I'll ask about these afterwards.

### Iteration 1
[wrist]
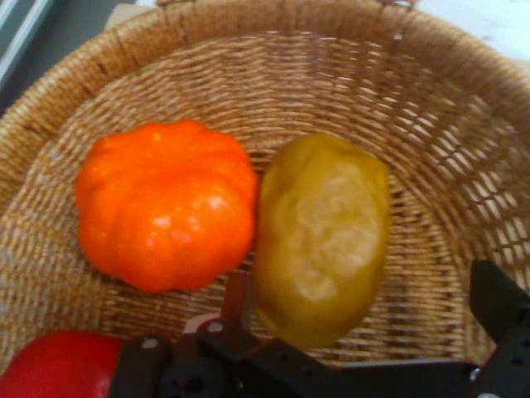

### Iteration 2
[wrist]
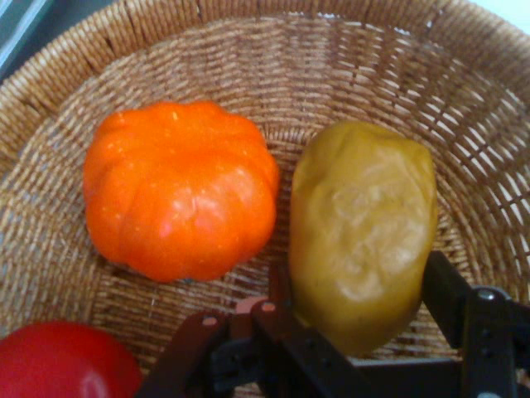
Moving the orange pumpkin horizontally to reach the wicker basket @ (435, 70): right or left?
Right
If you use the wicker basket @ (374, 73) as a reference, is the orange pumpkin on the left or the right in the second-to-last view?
Left
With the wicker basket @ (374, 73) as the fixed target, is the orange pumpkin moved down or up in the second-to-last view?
Up
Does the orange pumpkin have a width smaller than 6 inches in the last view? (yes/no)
Yes
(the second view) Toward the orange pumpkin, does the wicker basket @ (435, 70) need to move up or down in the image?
Down
